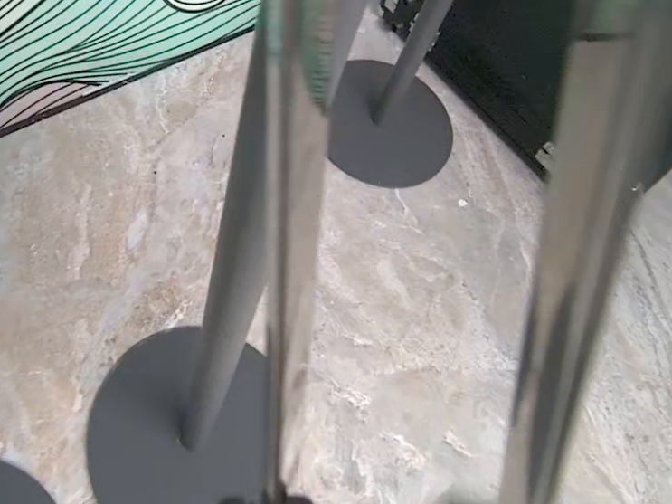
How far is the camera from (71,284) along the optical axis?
0.44 meters

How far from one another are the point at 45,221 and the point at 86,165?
0.06m

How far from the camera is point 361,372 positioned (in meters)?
0.47

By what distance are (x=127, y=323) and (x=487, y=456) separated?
0.890 ft

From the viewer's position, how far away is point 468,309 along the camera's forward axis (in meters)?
0.52

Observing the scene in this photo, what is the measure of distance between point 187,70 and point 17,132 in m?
0.16

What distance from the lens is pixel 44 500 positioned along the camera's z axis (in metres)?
0.38

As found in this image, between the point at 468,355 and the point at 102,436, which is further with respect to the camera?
the point at 468,355

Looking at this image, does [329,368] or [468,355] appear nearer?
[329,368]

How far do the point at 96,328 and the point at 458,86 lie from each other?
40.3cm

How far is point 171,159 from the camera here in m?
0.50

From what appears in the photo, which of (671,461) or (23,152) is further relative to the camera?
(671,461)

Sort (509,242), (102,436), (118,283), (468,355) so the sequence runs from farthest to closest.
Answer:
(509,242)
(468,355)
(118,283)
(102,436)

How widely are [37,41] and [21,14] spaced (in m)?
0.03

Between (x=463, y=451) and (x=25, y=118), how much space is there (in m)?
0.43

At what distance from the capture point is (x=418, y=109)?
596mm

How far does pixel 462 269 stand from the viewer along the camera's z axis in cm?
53.2

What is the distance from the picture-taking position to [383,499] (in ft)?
1.43

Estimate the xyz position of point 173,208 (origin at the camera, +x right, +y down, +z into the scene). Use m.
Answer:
(-0.135, -0.033, 0.485)

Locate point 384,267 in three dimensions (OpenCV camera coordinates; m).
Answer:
(0.037, 0.010, 0.513)

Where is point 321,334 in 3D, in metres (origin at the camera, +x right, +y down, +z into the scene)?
(-0.014, 0.057, 0.475)

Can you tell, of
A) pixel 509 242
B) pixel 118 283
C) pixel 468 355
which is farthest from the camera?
pixel 509 242

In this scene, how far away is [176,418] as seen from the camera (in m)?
0.42
